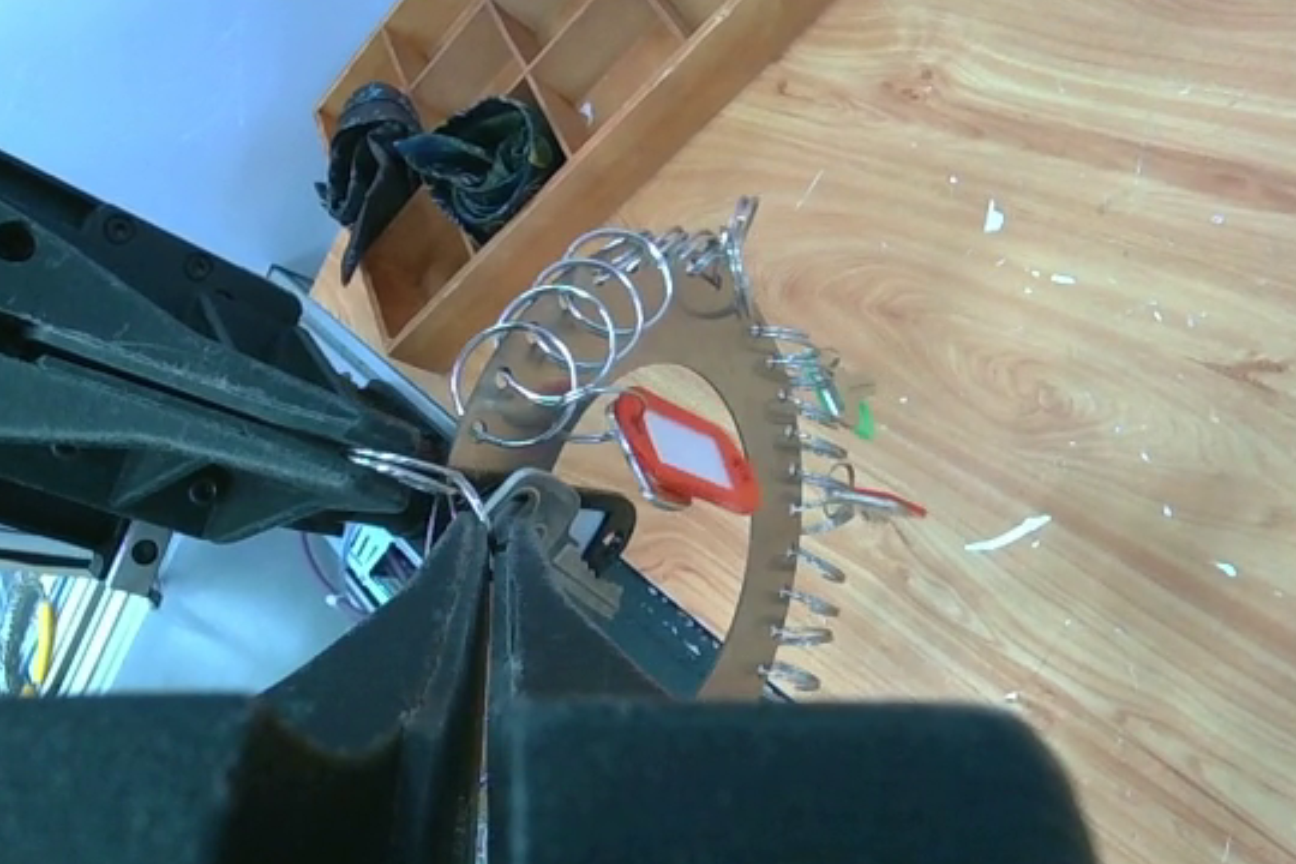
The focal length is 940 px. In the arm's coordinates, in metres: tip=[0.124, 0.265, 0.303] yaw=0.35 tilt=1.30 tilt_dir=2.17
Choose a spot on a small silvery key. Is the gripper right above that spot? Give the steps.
Small silvery key: at (538, 493)
Going straight down, the gripper lands at: (1025, 662)
Error right in the image ≈ -0.003 m
Error up in the image ≈ 0.011 m
Image right, in the arm's axes = (cos(yaw), sin(yaw)) = (cos(0.35), sin(0.35)) = (0.939, 0.343)
Image up, in the arm's axes = (-sin(yaw), cos(yaw)) = (-0.343, 0.939)
Move = error right × image right + error up × image up = -0.003 × (0.939, 0.343) + 0.011 × (-0.343, 0.939) = (-0.007, 0.009) m
Goal = tip + move = (0.124, 0.265) + (-0.007, 0.009) = (0.117, 0.274) m
Distance to move = √((-0.007)² + 0.009²) = 0.011 m
Lined up (within 0.02 m)? 0.011 < 0.02, so yes
